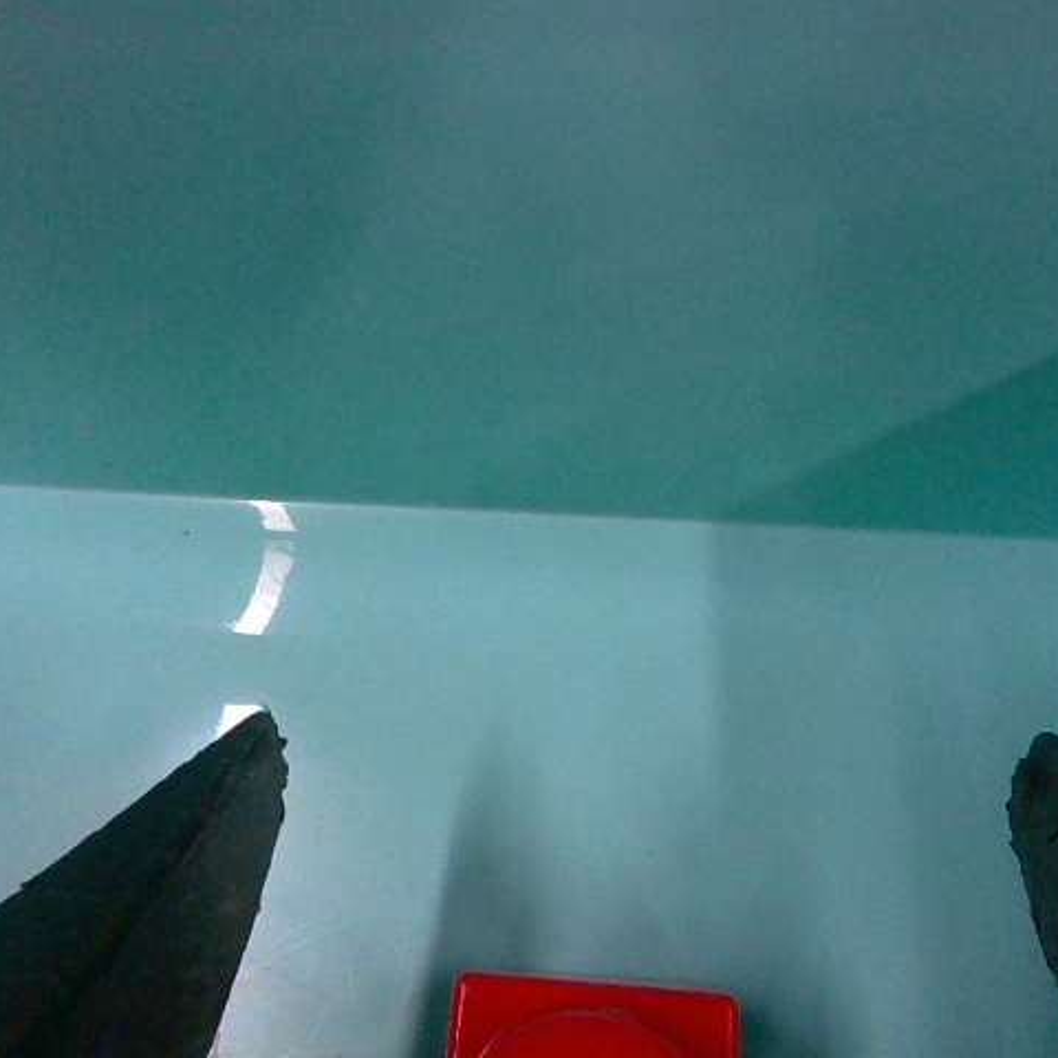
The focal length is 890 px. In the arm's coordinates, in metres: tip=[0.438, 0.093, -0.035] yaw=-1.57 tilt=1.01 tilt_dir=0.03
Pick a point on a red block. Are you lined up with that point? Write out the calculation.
Red block: pixel (505, 1015)
Where the gripper would land if lowered vertically: (639, 812)
Offset right in the image ≈ -0.018 m
Offset up in the image ≈ -0.028 m
Image right, in the arm's axes = (cos(yaw), sin(yaw)) = (cos(-1.57), sin(-1.57)) = (0.001, -1.000)
Image up, in the arm's axes = (-sin(yaw), cos(yaw)) = (1.000, 0.001)
Move = offset right × image right + offset up × image up = -0.018 × (0.001, -1.000) + (-0.028) × (1.000, 0.001) = (-0.028, 0.018) m
Target = tip + move = (0.438, 0.093) + (-0.028, 0.018) = (0.410, 0.111) m
Distance to move = √((-0.028)² + 0.018²) = 0.033 m
Lined up (within 0.02 m)? 0.033 ≥ 0.02, so no
